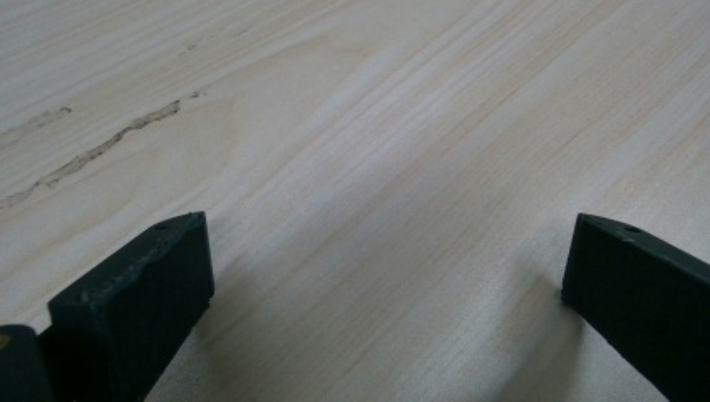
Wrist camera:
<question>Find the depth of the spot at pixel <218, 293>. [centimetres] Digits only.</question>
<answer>10.1</answer>
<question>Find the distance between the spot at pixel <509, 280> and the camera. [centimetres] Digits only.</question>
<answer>10.3</answer>
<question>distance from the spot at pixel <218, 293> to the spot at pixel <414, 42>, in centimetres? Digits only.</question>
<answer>11.6</answer>
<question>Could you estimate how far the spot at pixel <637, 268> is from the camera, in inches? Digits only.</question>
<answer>2.5</answer>
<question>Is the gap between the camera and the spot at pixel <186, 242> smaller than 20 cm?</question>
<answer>yes</answer>
